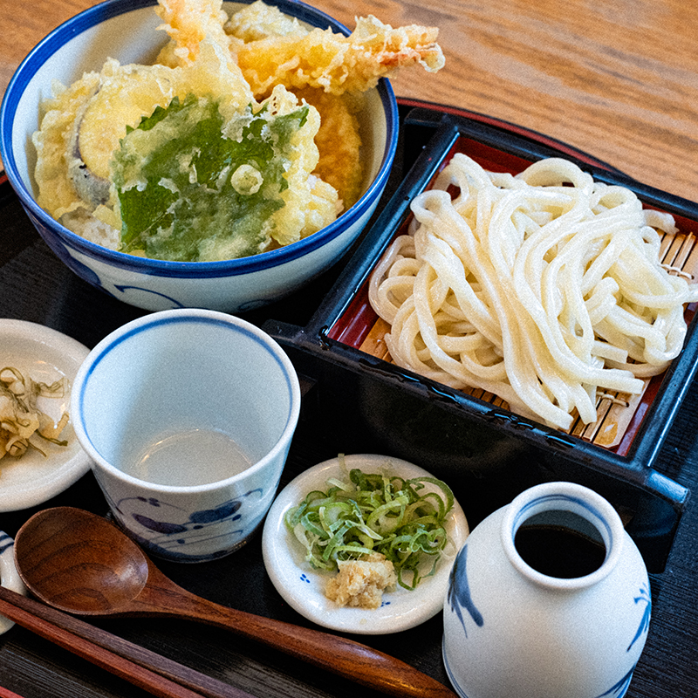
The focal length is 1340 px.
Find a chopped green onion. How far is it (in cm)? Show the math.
Pixel: (374, 523)
Edges: (285, 521), (444, 523)
Size in the image = √((444 − 285)² + (523 − 521)²) = 159 px
Real size ≈ 6.1 cm
Depth = focal length × real size / size in the image = 1340 × 6.1 / 159 = 51.4 cm
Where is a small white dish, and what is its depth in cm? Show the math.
Pixel: (314, 581)
Edges: (267, 515), (441, 605)
Size in the image = √((441 − 267)² + (605 − 515)²) = 196 px
Real size ≈ 7.3 cm
Depth = focal length × real size / size in the image = 1340 × 7.3 / 196 = 49.9 cm
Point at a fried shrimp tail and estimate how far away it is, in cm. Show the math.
Pixel: (336, 57)
Edges: (240, 65), (439, 46)
Size in the image = √((439 − 240)² + (65 − 46)²) = 200 px
Real size ≈ 8.4 cm
Depth = focal length × real size / size in the image = 1340 × 8.4 / 200 = 56.3 cm
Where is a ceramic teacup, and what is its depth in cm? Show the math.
Pixel: (188, 427)
Edges: (181, 309), (195, 560)
Size in the image = √((195 − 181)² + (560 − 309)²) = 251 px
Real size ≈ 9.6 cm
Depth = focal length × real size / size in the image = 1340 × 9.6 / 251 = 51.3 cm
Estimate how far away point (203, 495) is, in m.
0.463
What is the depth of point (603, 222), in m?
0.568
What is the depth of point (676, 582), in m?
0.516
